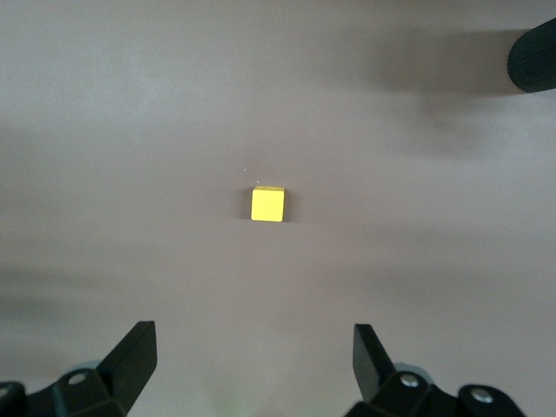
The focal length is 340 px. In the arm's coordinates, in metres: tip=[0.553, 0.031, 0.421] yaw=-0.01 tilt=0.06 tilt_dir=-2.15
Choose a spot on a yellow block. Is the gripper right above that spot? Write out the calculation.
Yellow block: at (267, 208)
Where the gripper would land: (279, 207)
Offset right in the image ~ -0.019 m
Offset up in the image ~ 0.000 m
Image right, in the arm's axes = (cos(yaw), sin(yaw)) = (cos(-0.01), sin(-0.01)) = (1.000, -0.010)
Image up, in the arm's axes = (-sin(yaw), cos(yaw)) = (0.010, 1.000)
Move = offset right * image right + offset up * image up = -0.019 * (1.000, -0.010) + 0.000 * (0.010, 1.000) = (-0.019, 0.000) m
Goal = tip + move = (0.553, 0.031) + (-0.019, 0.000) = (0.534, 0.031) m
Distance to move = sqrt((-0.019)**2 + 0.000**2) = 0.019 m
Lined up (within 0.02 m)? 0.019 < 0.02, so yes
